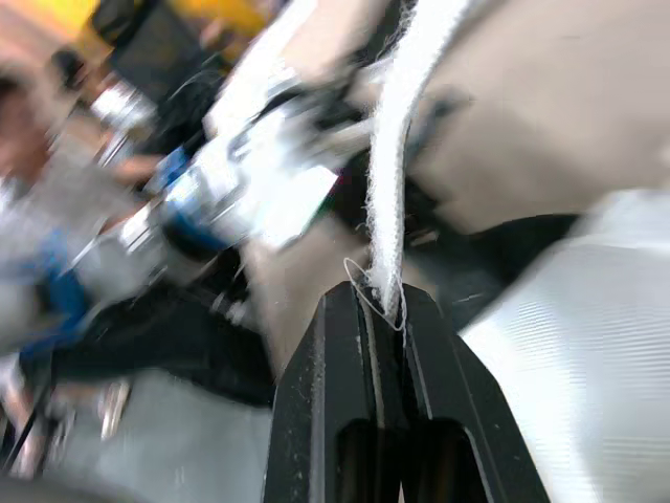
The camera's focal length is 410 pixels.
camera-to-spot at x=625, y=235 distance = 133 millimetres.
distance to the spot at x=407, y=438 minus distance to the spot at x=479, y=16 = -249 millimetres.
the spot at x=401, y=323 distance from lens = 73 millimetres.
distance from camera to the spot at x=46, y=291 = 284 millimetres.
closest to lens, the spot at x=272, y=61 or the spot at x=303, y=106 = The spot at x=303, y=106.
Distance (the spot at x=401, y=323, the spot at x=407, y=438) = 20 millimetres.
